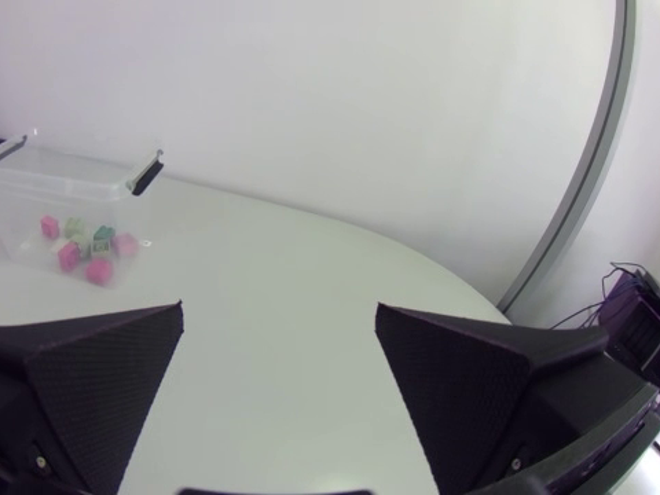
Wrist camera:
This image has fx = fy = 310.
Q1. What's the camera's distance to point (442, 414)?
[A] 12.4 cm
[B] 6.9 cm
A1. B

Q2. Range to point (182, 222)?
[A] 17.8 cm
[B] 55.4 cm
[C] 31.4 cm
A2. B

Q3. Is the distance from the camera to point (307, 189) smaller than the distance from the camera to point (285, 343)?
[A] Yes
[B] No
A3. B

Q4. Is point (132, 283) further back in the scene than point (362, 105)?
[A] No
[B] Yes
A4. A

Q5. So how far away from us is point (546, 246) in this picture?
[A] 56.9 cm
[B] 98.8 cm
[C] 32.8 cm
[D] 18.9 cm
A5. A

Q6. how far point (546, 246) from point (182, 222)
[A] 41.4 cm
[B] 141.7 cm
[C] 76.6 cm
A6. C

